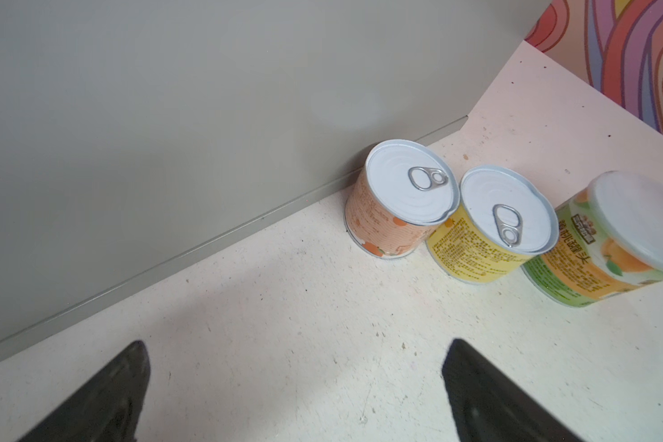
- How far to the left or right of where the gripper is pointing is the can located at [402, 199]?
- right 82 mm
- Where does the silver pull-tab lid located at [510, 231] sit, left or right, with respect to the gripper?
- right
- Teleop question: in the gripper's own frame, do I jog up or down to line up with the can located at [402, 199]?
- down
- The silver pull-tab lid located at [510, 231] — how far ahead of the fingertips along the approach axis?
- roughly 122 mm
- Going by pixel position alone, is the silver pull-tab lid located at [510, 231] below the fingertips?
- no
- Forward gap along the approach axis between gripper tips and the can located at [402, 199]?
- roughly 135 mm
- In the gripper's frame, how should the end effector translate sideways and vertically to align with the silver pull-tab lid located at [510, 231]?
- right 160 mm, down 39 mm
